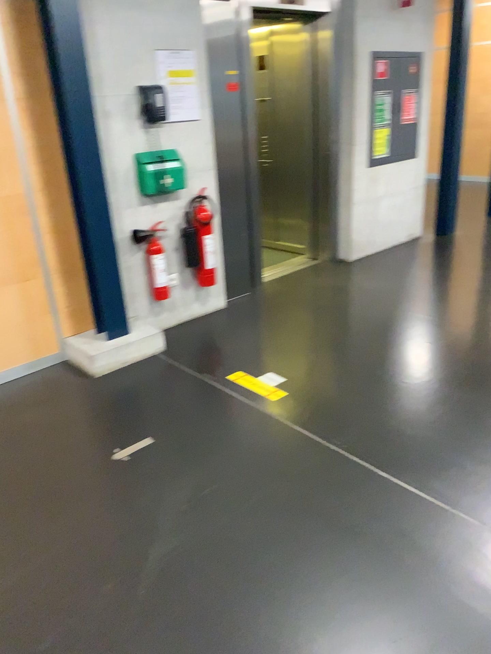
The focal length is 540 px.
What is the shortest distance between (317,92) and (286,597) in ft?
14.3

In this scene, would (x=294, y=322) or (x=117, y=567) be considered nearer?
(x=117, y=567)

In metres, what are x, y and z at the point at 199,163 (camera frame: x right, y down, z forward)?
(-0.32, -1.10, 3.83)

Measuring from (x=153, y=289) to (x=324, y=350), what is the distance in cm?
128

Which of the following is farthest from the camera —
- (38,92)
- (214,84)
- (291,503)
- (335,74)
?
(335,74)

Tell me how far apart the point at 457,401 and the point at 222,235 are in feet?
7.19

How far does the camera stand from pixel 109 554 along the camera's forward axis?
1.94 m

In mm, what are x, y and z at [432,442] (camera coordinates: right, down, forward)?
(844, 549, 2438)

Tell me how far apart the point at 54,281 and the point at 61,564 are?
1865mm

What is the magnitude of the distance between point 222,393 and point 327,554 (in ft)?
4.05

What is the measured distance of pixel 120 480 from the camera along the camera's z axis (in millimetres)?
2326

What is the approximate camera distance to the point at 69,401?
300 cm

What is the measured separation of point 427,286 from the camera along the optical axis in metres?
4.34

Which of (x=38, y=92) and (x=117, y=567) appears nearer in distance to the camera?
(x=117, y=567)

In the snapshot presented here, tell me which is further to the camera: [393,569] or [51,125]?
[51,125]

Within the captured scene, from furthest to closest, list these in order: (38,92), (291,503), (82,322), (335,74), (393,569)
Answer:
1. (335,74)
2. (82,322)
3. (38,92)
4. (291,503)
5. (393,569)

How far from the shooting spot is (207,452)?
2.48 m

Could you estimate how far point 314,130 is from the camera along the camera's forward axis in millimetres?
4945

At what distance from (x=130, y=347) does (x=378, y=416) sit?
159 cm

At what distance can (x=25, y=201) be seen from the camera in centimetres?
311

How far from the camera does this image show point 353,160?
16.1ft

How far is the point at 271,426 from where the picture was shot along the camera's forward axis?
2637 millimetres

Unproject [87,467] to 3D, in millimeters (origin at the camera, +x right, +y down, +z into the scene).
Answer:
(-704, 661, 2426)
